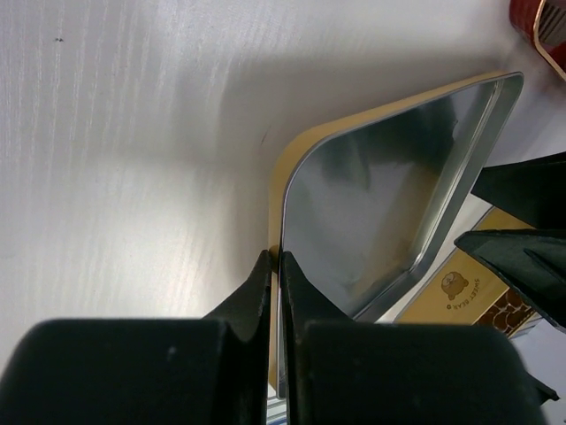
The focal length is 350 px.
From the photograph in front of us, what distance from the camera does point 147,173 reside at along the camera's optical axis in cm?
14.9

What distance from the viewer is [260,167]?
17.5 cm

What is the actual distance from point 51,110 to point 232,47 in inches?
2.69

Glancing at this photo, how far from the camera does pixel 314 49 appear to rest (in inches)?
5.87

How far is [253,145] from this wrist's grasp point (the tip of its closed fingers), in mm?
54

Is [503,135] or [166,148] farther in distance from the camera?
[503,135]

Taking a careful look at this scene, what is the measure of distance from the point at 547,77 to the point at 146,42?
0.265 m

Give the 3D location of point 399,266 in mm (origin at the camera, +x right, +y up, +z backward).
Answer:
(101, -46, -302)

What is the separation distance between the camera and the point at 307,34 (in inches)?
5.66

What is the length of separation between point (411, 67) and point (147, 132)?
13.6cm

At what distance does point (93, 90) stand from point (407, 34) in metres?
0.142

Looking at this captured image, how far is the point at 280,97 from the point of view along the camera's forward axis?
0.513 ft

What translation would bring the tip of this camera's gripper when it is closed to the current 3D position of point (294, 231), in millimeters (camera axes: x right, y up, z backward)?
(9, 9, -32)

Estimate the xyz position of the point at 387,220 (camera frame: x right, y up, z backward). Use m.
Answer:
(0.073, -0.004, -0.245)

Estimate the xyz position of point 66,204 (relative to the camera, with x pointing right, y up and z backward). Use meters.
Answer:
(-0.089, 0.004, -0.141)

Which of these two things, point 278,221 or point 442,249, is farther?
point 442,249

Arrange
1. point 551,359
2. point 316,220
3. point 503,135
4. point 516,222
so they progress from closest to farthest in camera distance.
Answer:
point 316,220, point 503,135, point 516,222, point 551,359

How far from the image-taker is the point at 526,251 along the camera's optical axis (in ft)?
0.655

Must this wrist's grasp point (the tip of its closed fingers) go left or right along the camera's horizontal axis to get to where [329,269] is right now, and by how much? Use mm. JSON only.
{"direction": "right", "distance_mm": 33}

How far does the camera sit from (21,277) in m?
0.151

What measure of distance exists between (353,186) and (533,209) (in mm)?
161

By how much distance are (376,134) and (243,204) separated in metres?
0.080

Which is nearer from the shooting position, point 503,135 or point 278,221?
point 278,221

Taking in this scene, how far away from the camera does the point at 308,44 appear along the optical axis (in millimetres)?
147

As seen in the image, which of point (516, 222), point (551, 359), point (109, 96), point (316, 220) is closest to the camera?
point (109, 96)

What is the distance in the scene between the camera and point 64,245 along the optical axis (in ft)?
0.495

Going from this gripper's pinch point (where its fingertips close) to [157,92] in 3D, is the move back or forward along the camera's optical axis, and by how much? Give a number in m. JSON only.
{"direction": "back", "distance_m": 0.018}
